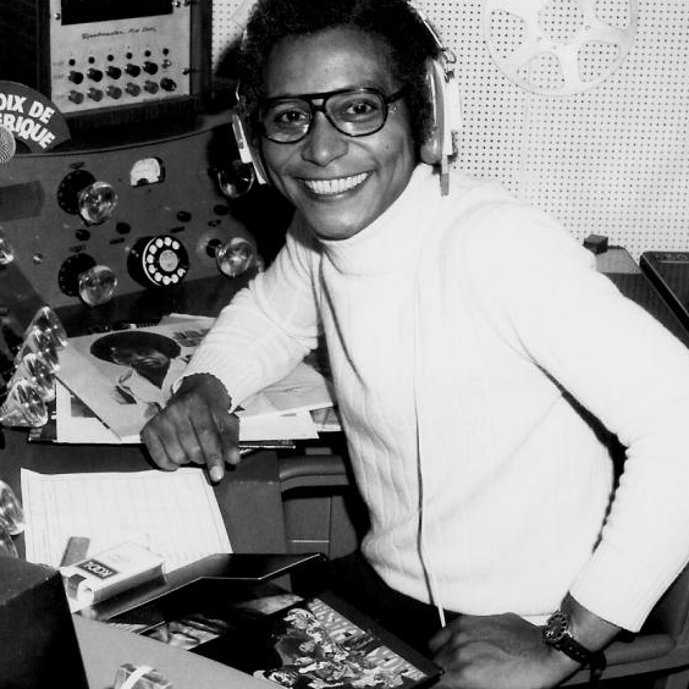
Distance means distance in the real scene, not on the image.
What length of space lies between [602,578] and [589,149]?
4.39 feet

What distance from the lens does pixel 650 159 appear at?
277 cm

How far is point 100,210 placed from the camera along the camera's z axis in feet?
7.10

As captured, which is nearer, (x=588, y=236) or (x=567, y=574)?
(x=567, y=574)

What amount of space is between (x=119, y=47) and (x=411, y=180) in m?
0.69

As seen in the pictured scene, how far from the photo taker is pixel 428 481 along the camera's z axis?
183 centimetres

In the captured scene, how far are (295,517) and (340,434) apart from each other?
1.44 ft

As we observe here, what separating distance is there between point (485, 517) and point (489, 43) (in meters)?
1.18

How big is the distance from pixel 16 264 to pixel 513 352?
81 centimetres

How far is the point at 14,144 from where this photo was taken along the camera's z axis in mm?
1679

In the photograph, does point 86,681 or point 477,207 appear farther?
point 477,207

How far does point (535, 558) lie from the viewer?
181 centimetres

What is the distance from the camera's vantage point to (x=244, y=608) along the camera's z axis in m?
1.40

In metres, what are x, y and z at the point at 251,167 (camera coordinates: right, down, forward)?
(-0.16, -0.29, 2.31)

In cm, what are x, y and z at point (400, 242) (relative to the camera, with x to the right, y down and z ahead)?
(7, -13, 178)

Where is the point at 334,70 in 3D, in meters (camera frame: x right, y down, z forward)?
(-0.01, -0.33, 1.67)

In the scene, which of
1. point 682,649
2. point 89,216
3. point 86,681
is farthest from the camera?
point 89,216

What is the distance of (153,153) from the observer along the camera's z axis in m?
2.24

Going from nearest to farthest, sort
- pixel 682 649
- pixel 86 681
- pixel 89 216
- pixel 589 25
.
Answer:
1. pixel 86 681
2. pixel 682 649
3. pixel 89 216
4. pixel 589 25

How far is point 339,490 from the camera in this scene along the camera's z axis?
7.58 ft

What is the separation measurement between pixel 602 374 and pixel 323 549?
37.8 inches

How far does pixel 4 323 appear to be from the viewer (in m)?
2.01

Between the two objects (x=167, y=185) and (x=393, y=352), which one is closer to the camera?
(x=393, y=352)
